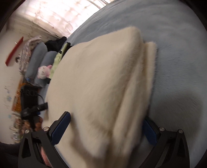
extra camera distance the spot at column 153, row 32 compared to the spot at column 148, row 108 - 2.6 centimeters
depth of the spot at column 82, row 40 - 39.0 centimeters
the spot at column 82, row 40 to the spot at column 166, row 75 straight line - 45.8 centimeters
